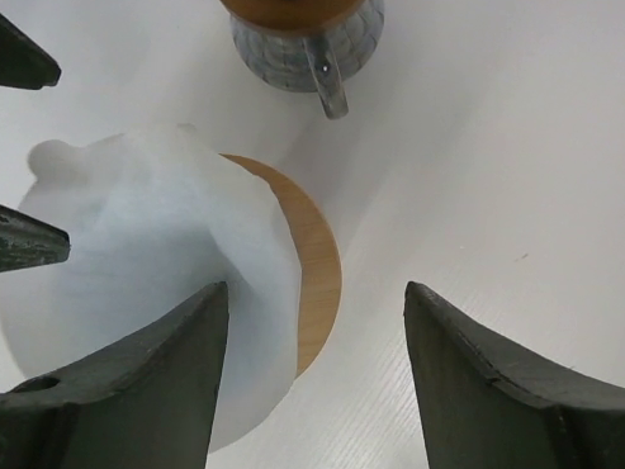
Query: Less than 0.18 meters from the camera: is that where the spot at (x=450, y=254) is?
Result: nope
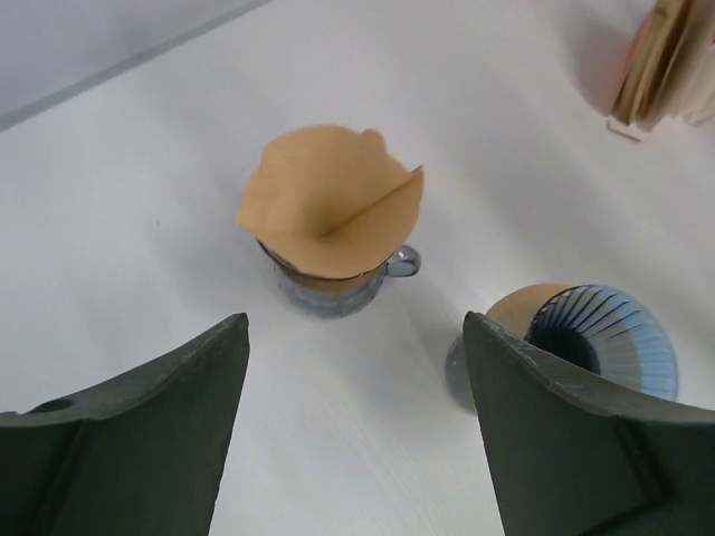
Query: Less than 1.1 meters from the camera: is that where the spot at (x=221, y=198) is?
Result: yep
